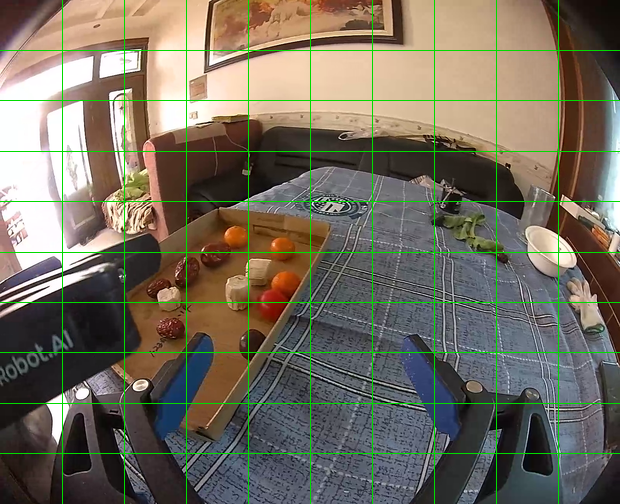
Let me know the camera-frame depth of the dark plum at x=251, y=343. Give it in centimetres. 18
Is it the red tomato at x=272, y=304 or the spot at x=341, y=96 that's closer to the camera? red tomato at x=272, y=304
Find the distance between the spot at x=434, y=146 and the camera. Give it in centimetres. 115
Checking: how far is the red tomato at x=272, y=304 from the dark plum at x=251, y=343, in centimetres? 5
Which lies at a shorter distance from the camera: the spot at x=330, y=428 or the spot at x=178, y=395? spot at x=178, y=395
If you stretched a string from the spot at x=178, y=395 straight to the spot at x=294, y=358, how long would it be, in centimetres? 14
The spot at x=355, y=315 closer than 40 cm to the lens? Yes.
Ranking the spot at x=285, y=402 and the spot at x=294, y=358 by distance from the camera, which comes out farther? spot at x=294, y=358
